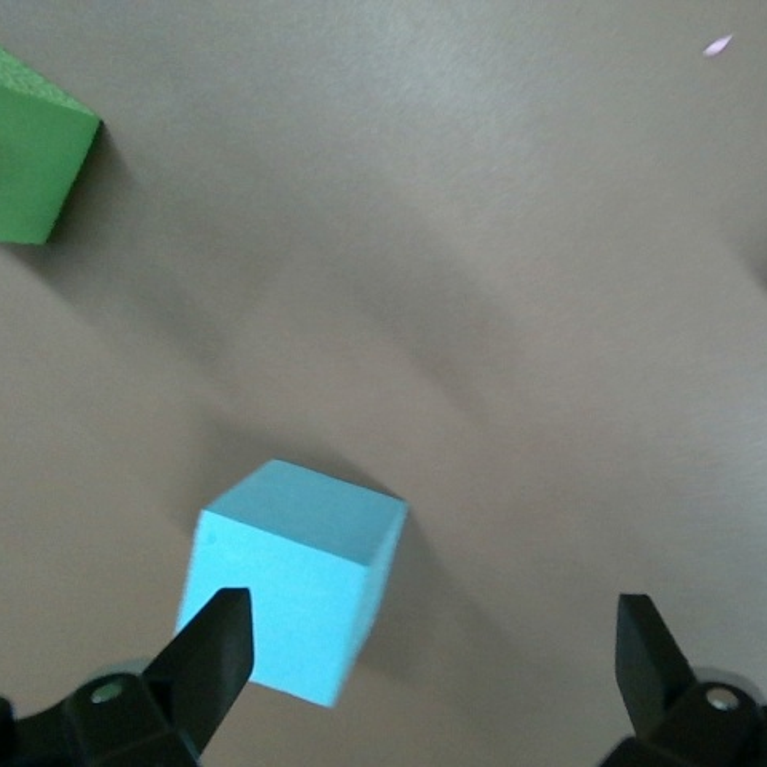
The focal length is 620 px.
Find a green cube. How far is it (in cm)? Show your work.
Location: (15, 154)
Opposite edges: (30, 67), (30, 243)
Apparent size = 243 - 67 = 176 px
Physical size ≈ 6.8 cm
Distance = focal length × physical size / apparent size = 620 × 6.8 / 176 = 24.0 cm
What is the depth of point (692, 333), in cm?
24.1
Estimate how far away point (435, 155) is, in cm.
24.0
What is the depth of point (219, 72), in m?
0.243
